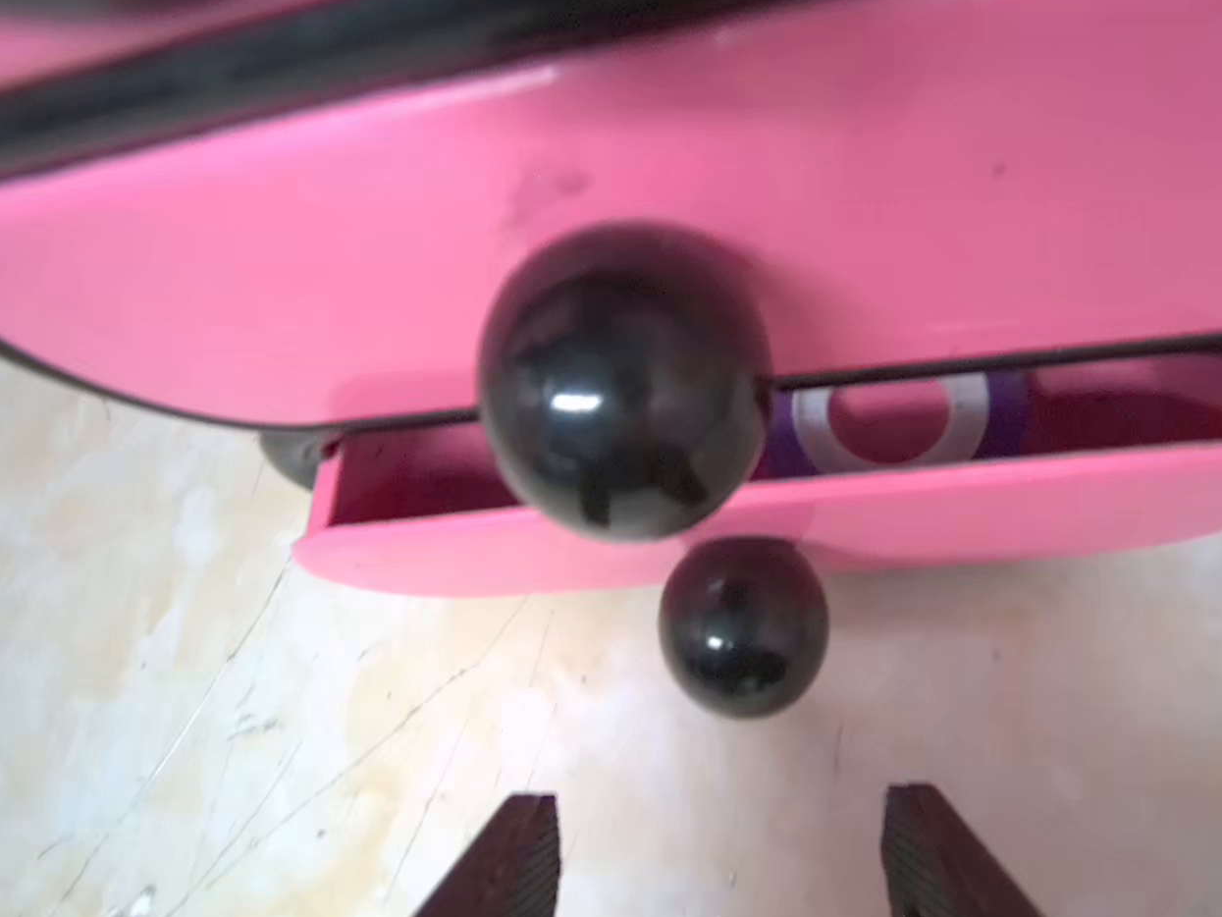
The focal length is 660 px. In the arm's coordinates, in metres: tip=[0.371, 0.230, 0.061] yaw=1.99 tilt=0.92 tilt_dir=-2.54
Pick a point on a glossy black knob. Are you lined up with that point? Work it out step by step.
Glossy black knob: at (774, 644)
Going straight down, the gripper lands at: (771, 828)
Gap right in the picture ~ 0.011 m
Gap up in the picture ~ 0.025 m
Picture right, in the arm's axes = (cos(yaw), sin(yaw)) = (cos(1.99), sin(1.99)) = (-0.407, 0.913)
Picture up, in the arm's axes = (-sin(yaw), cos(yaw)) = (-0.913, -0.407)
Move = gap right * picture right + gap up * picture up = 0.011 * (-0.407, 0.913) + 0.025 * (-0.913, -0.407) = (-0.027, 0.000) m
Target = tip + move = (0.371, 0.230) + (-0.027, 0.000) = (0.344, 0.230) m
Distance to move = sqrt((-0.027)**2 + 0.000**2) = 0.027 m
Lined up (within 0.02 m)? 0.027 >= 0.02, so no
